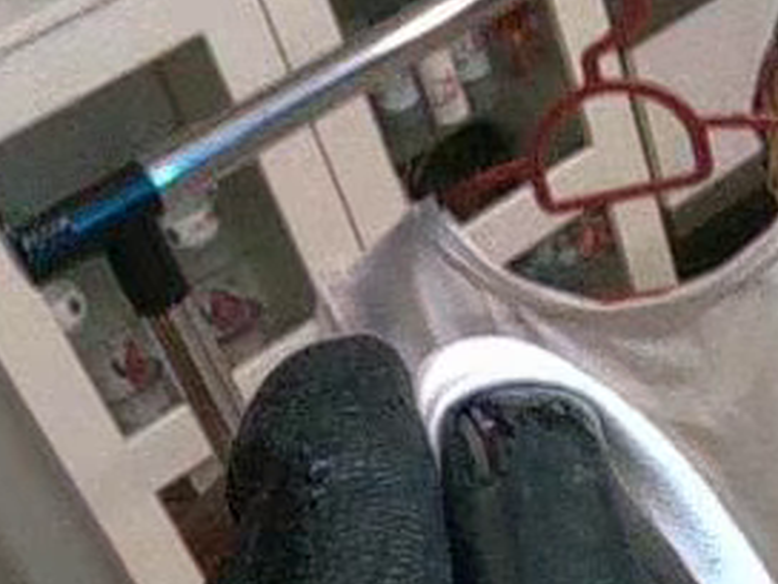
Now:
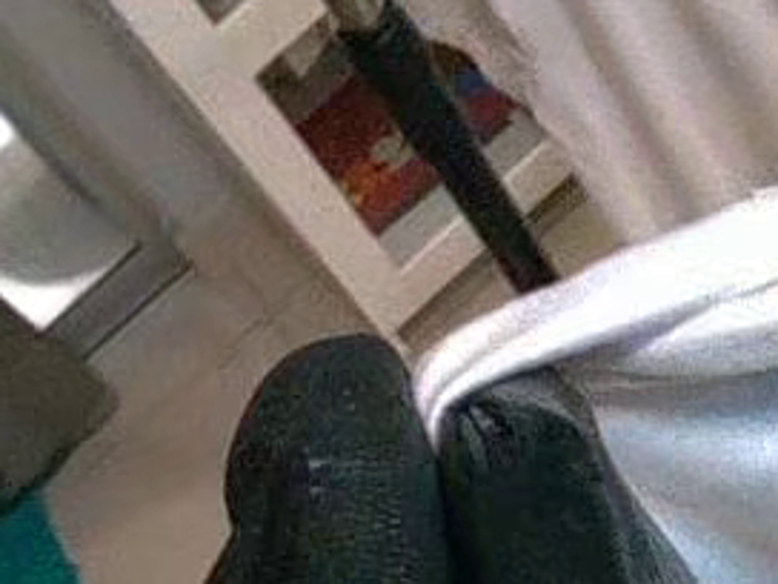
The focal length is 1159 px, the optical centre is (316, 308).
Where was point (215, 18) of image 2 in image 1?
[125, 430]
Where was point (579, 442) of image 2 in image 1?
on the gripper
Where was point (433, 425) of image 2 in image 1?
on the gripper
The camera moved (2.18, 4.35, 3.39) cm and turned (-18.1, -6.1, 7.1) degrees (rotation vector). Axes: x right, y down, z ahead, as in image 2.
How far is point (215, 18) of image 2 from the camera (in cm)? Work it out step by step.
Match in image 1: (125, 430)
Lens distortion: small
Corrected for the turn = (125, 430) rotated by (18.1, 6.1, -7.1) degrees = (243, 76)
Disparity in y = 76 - 18 = 58 px
Pixels from centre = 76 - 308 = -232 px
Depth = (focal length · move down - pixels from centre · move ahead) / disparity = (1159 · 4.35 - (-232) · 3.39) / 58 = (5041.65 - (-786.48)) / 58 = 5828.13 / 58 = 100.5 cm
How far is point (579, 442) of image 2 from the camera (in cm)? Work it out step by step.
Match in image 1: it moves with the camera, so can't triangulate
Estimated depth ≈ 7.4 cm
